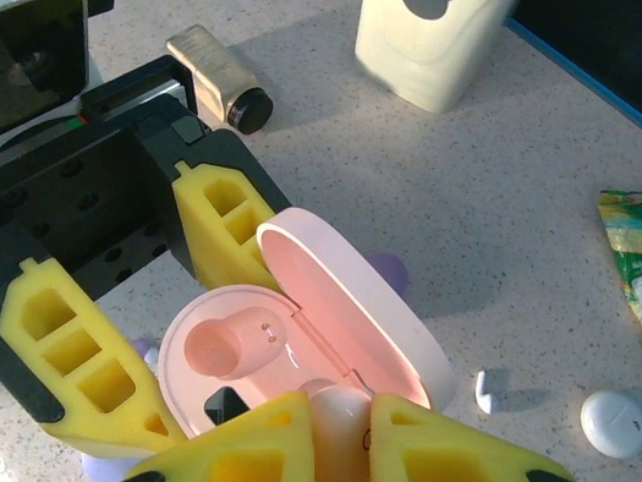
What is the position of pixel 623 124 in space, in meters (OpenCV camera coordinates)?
(0.326, -0.126, 0.502)

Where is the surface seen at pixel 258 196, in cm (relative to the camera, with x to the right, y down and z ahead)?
(-1.8, -1.3, 14.1)

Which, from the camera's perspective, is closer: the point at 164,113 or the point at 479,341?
the point at 164,113

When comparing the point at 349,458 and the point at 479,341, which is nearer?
the point at 349,458

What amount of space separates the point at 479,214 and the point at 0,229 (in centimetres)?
39.0

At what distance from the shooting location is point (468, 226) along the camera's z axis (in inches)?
16.96

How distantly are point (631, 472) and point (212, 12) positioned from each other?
570mm

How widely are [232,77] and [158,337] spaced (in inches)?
8.94

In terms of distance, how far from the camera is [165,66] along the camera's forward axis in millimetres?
161

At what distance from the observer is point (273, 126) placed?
456mm

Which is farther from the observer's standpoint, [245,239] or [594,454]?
[594,454]

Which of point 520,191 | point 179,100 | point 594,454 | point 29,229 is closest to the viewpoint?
point 29,229

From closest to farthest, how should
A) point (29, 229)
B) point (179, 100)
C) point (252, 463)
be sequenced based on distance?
point (252, 463) → point (29, 229) → point (179, 100)

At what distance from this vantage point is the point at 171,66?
161 mm

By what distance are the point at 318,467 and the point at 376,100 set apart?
0.439m

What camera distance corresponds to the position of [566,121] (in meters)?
0.495

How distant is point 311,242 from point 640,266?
1.381 feet

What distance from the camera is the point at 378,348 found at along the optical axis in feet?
0.337

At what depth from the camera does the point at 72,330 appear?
115 mm

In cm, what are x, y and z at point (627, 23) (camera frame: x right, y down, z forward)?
(32.1, -22.7, 48.6)

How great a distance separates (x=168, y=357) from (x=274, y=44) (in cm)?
44.7

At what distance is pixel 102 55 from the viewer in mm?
471

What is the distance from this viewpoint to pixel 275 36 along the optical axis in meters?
0.504
